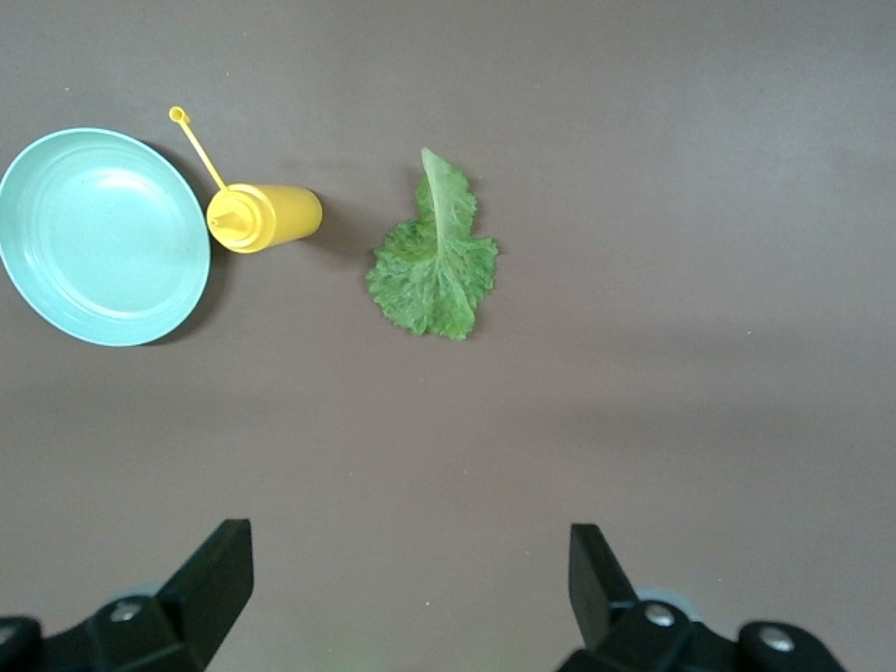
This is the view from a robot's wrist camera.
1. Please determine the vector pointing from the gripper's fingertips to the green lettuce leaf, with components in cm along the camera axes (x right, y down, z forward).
(-0.9, -11.7, 34.0)
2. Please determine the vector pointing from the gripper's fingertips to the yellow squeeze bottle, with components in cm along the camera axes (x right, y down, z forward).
(-12.5, -14.1, 19.9)
